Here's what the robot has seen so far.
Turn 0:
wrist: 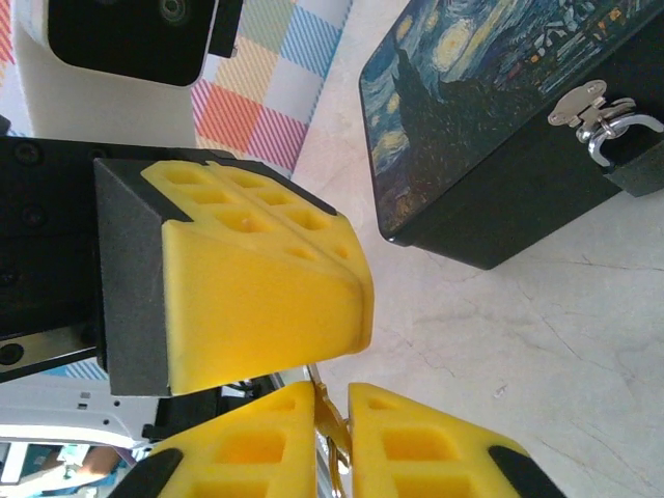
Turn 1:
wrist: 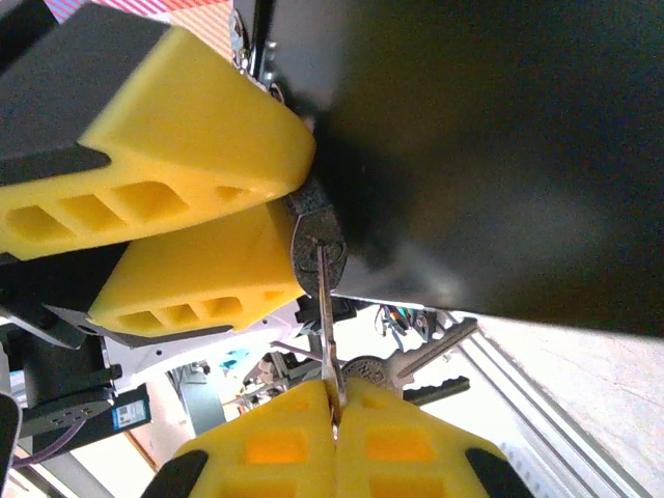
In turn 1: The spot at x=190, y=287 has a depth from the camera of 10.6 cm.
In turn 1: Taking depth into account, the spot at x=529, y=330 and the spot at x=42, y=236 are 33.1 cm apart.
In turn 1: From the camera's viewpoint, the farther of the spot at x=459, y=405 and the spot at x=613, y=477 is the spot at x=459, y=405.
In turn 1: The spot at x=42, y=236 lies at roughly 8.3 cm from the camera.
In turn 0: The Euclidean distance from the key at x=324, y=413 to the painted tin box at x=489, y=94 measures 17.4 cm.
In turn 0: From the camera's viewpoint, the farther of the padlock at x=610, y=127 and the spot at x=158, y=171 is the padlock at x=610, y=127.
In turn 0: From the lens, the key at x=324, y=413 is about 8.7 cm away.
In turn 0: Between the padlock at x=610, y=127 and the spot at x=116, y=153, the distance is 18.8 cm.
